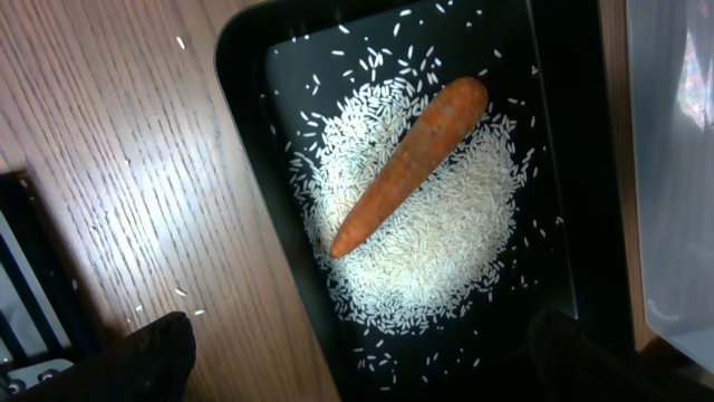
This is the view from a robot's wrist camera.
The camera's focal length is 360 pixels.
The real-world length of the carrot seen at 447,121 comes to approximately 12.8 cm.
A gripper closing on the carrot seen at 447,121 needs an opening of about 2.2 cm.
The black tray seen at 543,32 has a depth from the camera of 21.0 cm.
